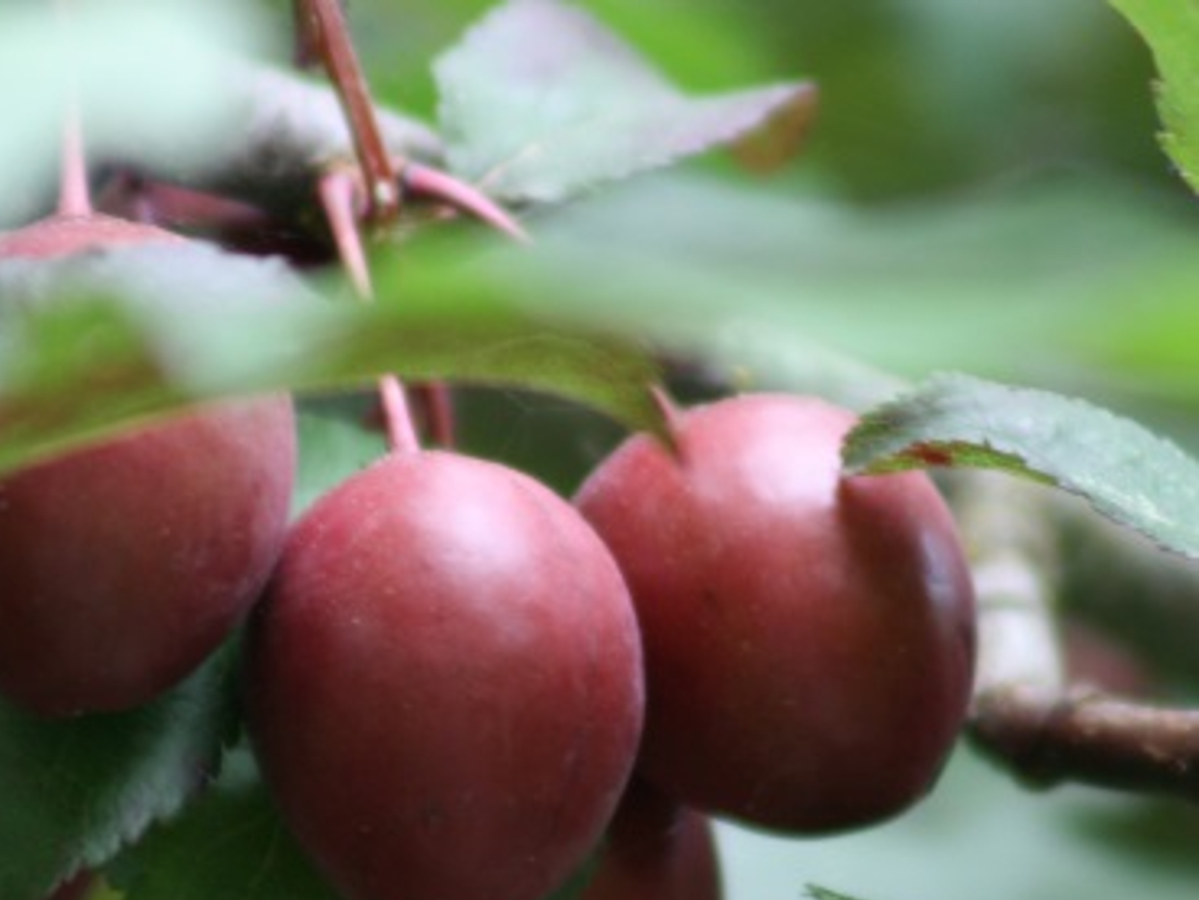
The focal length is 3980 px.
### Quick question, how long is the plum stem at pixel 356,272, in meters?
0.021

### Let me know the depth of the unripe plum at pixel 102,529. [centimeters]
23.1

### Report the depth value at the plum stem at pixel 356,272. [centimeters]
28.1

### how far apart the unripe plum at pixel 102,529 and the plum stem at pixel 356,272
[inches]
2.2

